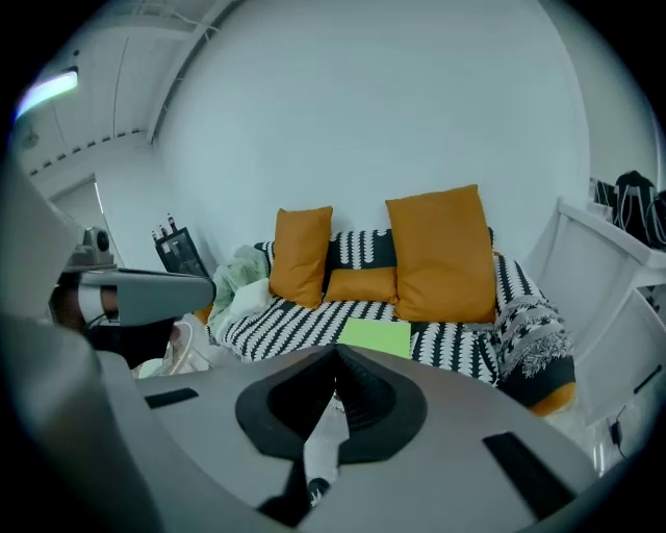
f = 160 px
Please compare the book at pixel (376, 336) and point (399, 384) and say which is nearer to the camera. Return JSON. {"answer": "point (399, 384)"}
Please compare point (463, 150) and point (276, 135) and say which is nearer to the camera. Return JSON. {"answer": "point (463, 150)"}
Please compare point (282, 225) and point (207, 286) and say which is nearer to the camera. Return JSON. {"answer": "point (207, 286)"}
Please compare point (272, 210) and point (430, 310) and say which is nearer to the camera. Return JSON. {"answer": "point (430, 310)"}
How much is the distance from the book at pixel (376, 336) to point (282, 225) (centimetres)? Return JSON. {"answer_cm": 70.7}
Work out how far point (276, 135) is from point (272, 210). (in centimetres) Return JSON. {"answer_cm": 48.6}
